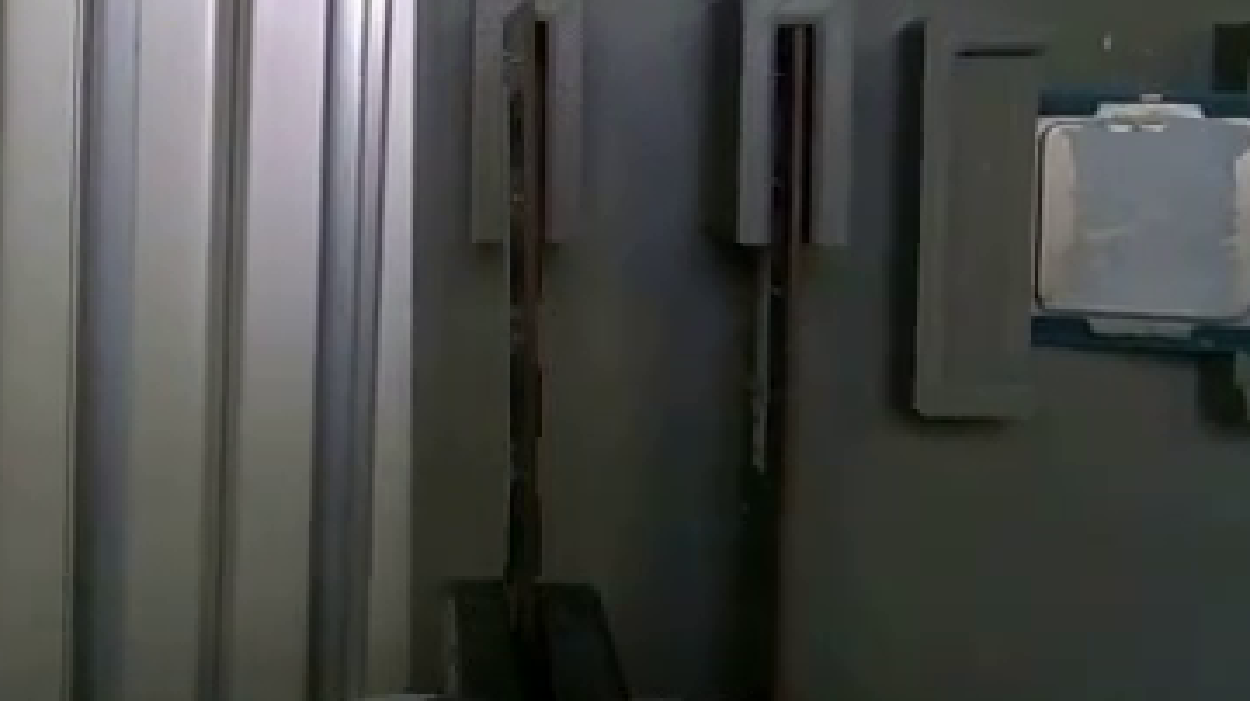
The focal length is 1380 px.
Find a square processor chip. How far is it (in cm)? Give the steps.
Position in the image: (1164, 189)
Edge pixels: (1161, 348), (1165, 94)
Size in pixels = sqrt((1165 - 1161)**2 + (348 - 94)**2) = 254 px
Physical size ~ 3.7 cm
Distance = focal length * physical size / size in pixels = 1380 * 3.7 / 254 = 20.1 cm
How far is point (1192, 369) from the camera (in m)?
0.205
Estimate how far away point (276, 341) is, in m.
0.217
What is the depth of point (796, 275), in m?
0.197
